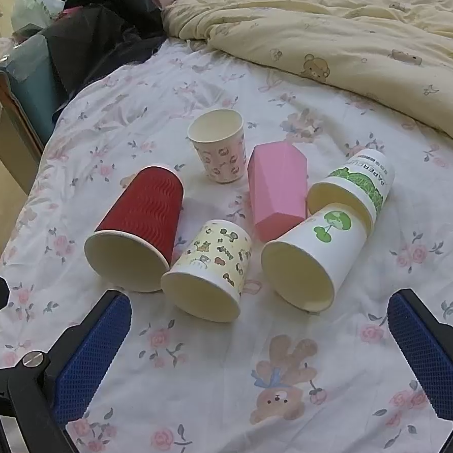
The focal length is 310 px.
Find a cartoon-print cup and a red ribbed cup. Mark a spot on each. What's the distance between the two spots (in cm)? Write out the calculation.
Cartoon-print cup: pixel (213, 266), depth ~ 23.7 cm
Red ribbed cup: pixel (139, 229), depth ~ 25.6 cm
Offset across the image ~ 7.3 cm
Depth offset = 25.6 - 23.7 = 1.9 cm
Total distance = sqrt(offset across the image**2 + depth offset**2) = sqrt(7.3**2 + 1.9**2) = 7.5 cm
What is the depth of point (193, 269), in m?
0.232
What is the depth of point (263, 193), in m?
0.299
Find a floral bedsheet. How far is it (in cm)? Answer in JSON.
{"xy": [449, 313], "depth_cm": 22.3}
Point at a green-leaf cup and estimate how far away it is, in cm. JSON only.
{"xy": [315, 254], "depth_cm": 22.2}
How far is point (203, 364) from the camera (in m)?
0.239
